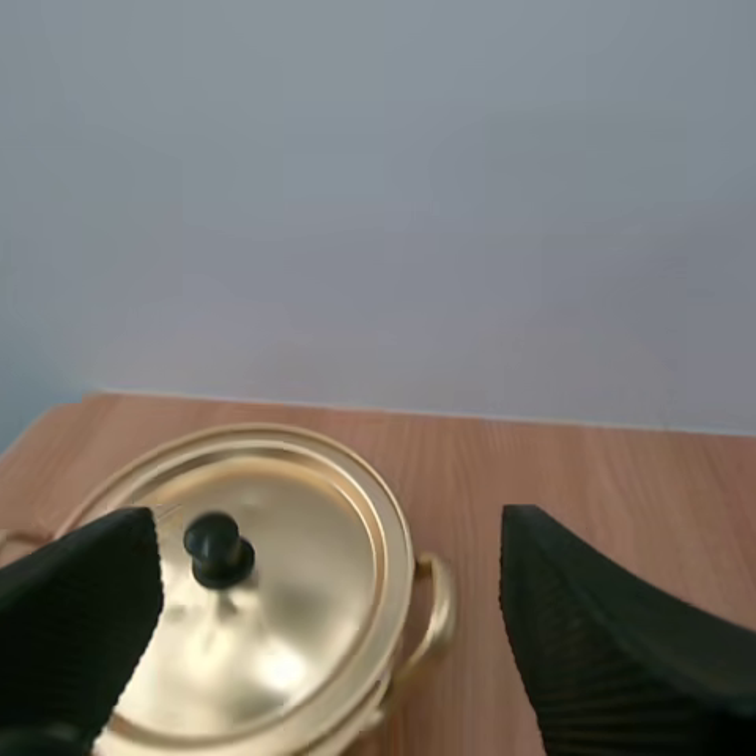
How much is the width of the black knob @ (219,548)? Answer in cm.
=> 2.2
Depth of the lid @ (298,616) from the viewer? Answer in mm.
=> 251
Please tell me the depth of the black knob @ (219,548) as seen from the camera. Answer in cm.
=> 24.6
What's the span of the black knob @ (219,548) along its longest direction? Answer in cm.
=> 3.3
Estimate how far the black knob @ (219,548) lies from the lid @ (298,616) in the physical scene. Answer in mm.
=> 43
